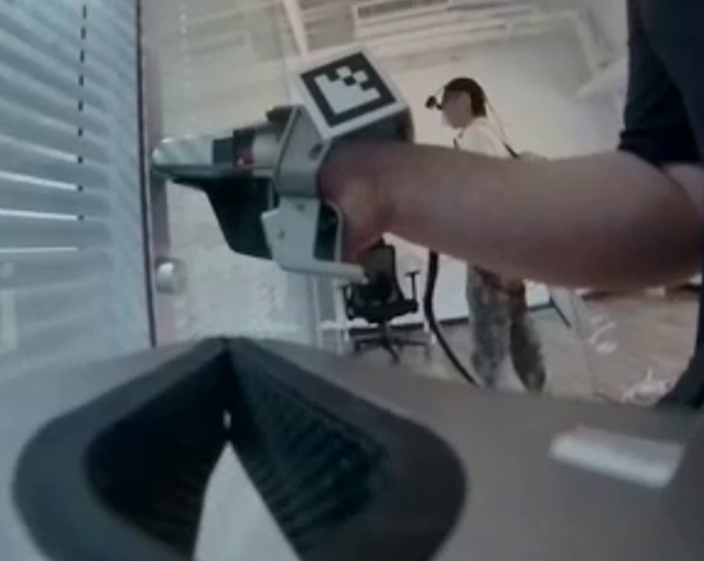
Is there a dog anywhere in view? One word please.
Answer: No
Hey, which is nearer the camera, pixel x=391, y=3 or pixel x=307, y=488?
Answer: pixel x=307, y=488
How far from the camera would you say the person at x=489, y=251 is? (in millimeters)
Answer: 261 mm
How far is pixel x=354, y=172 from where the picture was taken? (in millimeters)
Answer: 241 mm
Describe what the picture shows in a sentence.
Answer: An arm reaches across the view with a gripper-like device carrying a black-and-white square marker, while another person with head-mounted gear stands behind near a black office chair, and dark gripper fingers show at the bottom.
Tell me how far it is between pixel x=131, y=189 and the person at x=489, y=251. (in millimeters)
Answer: 264 mm
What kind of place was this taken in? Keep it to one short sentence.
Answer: It's an indoor room with pale walls and window blinds on the left.
